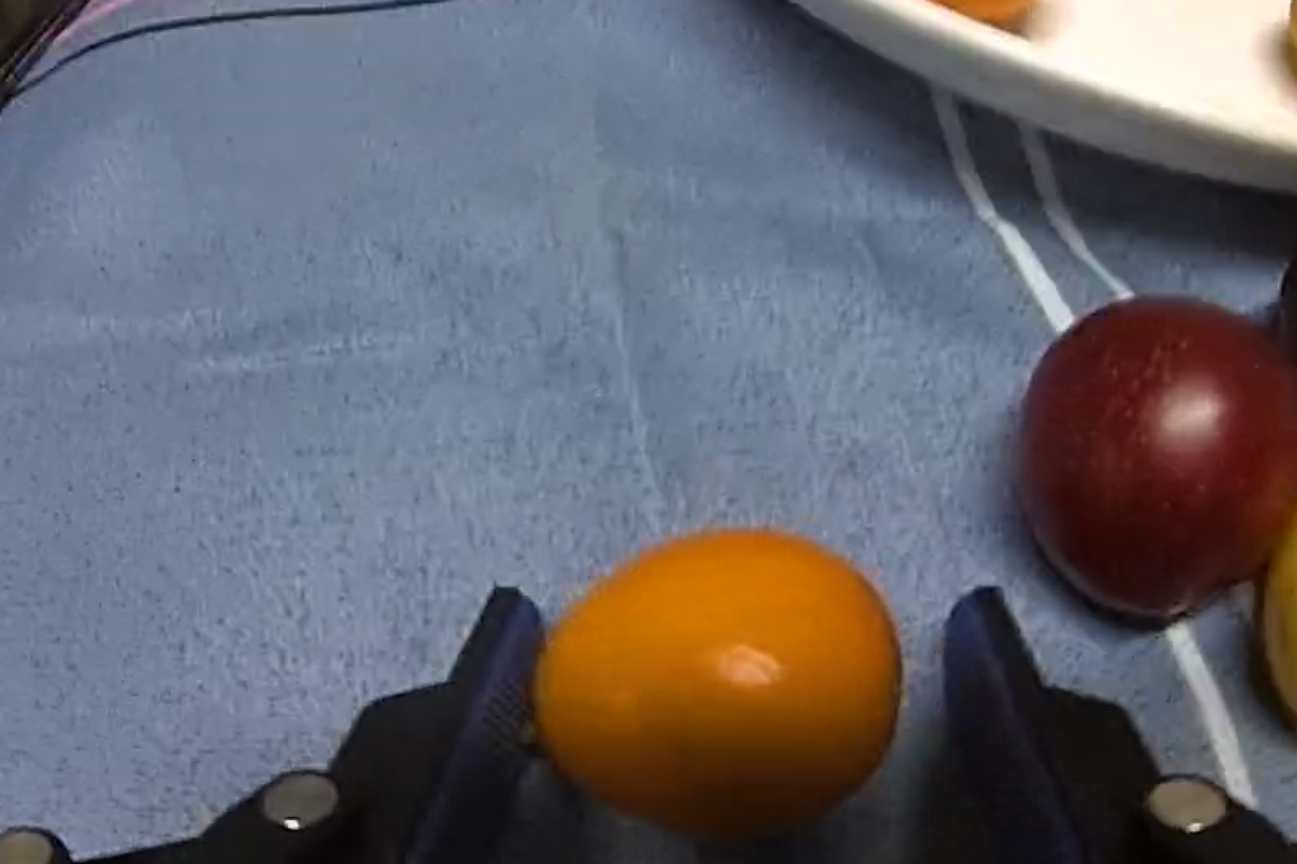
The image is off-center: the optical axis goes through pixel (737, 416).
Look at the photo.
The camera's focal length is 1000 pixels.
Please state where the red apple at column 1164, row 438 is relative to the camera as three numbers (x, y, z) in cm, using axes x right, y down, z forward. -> (4.7, 0.9, 10.5)
